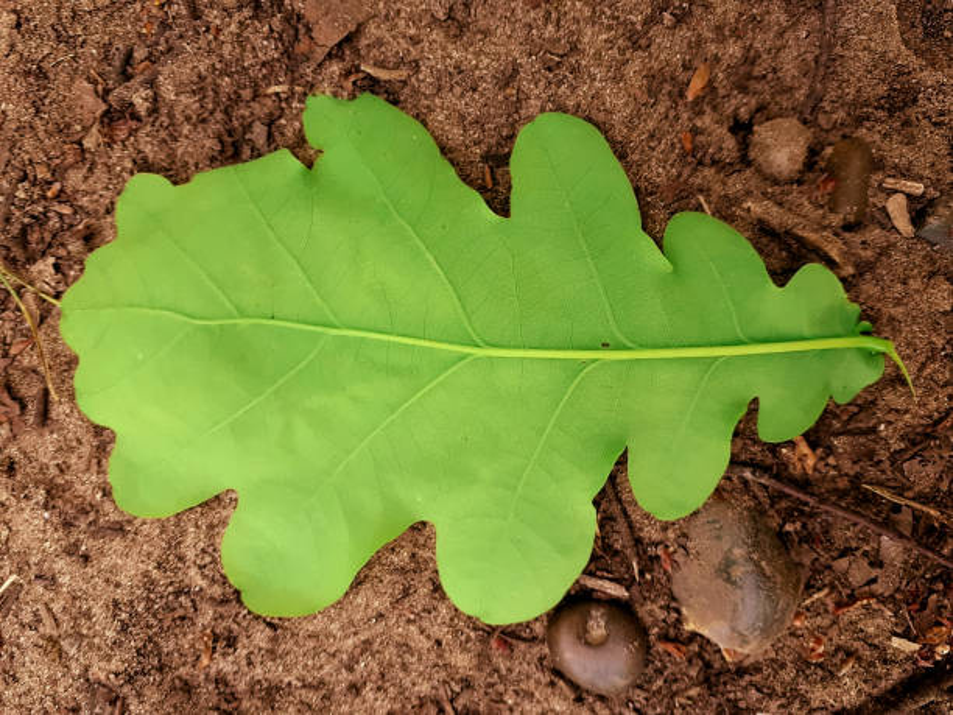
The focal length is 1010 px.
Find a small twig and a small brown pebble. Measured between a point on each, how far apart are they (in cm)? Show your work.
Small twig: at (844, 514), depth ~ 14.9 cm
Small brown pebble: at (851, 179), depth ~ 14.8 cm
Gap in the image plane ~ 4.9 cm
Depth gap = 14.9 - 14.8 = 0.1 cm
Distance = sqrt(gap in the image plane**2 + depth gap**2) = sqrt(4.9**2 + 0.1**2) = 4.9 cm
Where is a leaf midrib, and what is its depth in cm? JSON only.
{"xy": [525, 355], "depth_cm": 13.3}
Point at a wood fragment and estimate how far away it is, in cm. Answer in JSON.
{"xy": [799, 231], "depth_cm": 14.8}
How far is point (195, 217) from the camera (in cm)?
13.1
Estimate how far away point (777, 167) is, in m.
0.15
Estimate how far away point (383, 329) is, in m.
0.13
